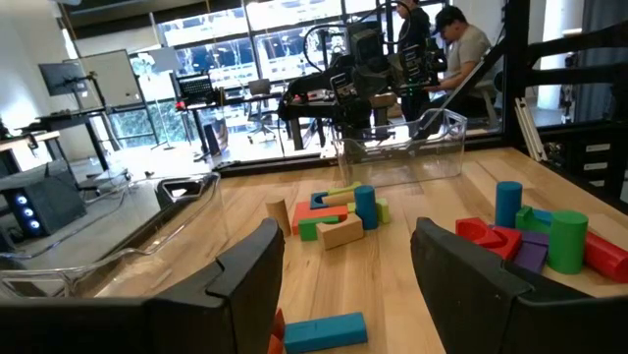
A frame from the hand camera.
To bring the blue block at (339, 330) to the green cylinder, is the motion to the right or to the left in the image?
=> Right
To get to the green cylinder, does the blue block at (339, 330) need to travel up or down in the frame?
=> Up
